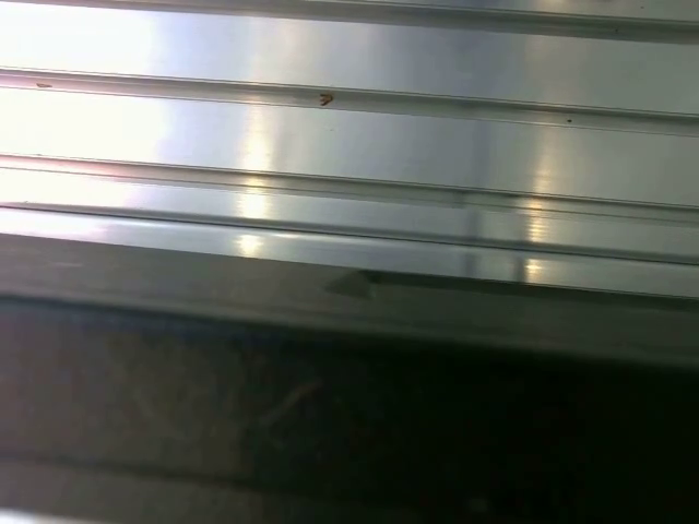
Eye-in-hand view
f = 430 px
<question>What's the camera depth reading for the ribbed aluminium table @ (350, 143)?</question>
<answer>20.0 centimetres</answer>
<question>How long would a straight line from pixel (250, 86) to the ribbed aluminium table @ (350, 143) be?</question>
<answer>5.4 centimetres</answer>
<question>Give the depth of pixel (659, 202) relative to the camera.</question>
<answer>19.3 centimetres</answer>
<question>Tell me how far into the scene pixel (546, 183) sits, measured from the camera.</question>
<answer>19.6 centimetres</answer>
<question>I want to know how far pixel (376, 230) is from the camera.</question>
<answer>20.2 centimetres</answer>
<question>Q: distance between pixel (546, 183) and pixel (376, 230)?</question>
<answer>8.0 centimetres</answer>
